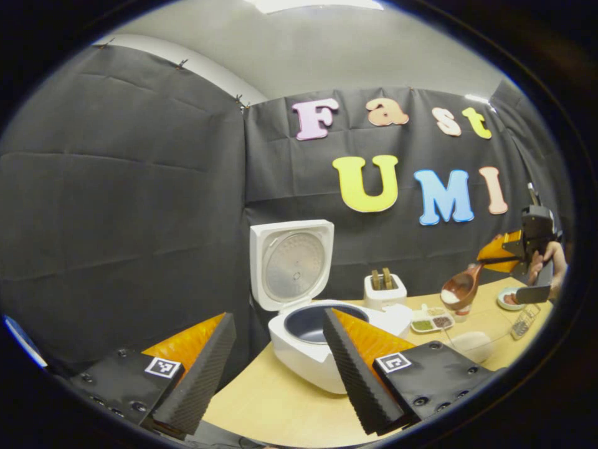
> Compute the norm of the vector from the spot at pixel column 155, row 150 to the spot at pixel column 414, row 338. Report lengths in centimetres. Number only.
121.9
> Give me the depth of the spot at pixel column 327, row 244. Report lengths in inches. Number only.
21.2
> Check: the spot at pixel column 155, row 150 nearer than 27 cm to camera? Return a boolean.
False
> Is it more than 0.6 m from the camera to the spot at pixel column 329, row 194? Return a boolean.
True
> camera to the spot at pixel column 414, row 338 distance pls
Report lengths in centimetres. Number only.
44.5
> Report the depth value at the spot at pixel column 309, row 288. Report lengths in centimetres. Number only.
53.7
